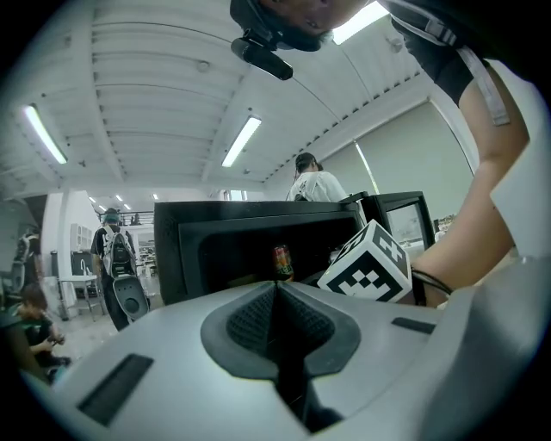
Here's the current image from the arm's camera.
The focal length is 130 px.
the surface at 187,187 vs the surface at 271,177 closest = the surface at 187,187
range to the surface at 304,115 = 6.4 ft
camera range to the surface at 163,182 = 8.2 ft
